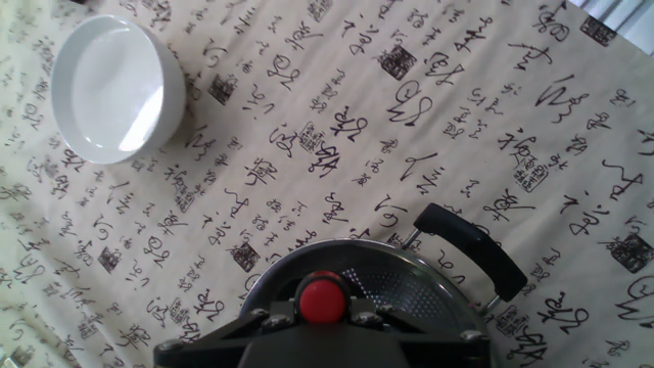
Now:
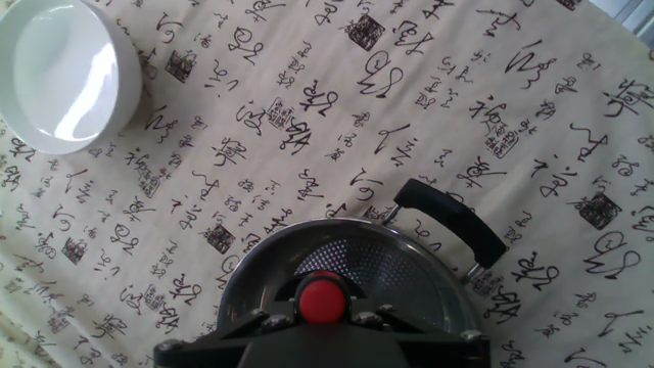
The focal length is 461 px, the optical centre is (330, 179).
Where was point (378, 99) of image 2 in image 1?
[407, 127]
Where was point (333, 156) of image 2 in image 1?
[360, 181]
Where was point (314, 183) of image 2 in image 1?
[339, 207]
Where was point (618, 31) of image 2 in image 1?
[652, 67]
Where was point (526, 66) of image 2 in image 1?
[558, 101]
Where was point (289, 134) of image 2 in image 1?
[318, 157]
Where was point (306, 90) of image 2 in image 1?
[337, 115]
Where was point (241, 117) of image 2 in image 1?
[274, 139]
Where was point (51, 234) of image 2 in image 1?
[90, 242]
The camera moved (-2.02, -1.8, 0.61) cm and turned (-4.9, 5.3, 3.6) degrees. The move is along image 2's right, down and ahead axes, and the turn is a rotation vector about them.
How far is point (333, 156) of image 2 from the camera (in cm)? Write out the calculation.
Same point in image 1: (360, 181)
Lens distortion: small
Corrected for the turn = (360, 181) rotated by (4.9, -5.3, -3.6) degrees = (316, 141)
Parallax in x = 316 − 333 = -17 px
Pixels from centre = 316 − 330 = -14 px
Depth = (focal length × move right − pixels from centre × move ahead) / parallax = (461 × (-2.02) − (-14) × 0.61) / (-17) = (-931.22 − (-8.54)) / (-17) = -922.68 / (-17) = 54.3 cm
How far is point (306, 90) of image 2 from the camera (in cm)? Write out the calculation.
Same point in image 1: (337, 115)
Lens distortion: small
Corrected for the turn = (337, 115) rotated by (4.9, -5.3, -3.6) degrees = (289, 75)
Parallax in x = 289 − 306 = -17 px
Pixels from centre = 289 − 330 = -41 px
Depth = (focal length × move right − pixels from centre × move ahead) / parallax = (461 × (-2.02) − (-41) × 0.61) / (-17) = (-931.22 − (-25.01)) / (-17) = -906.21 / (-17) = 53.3 cm
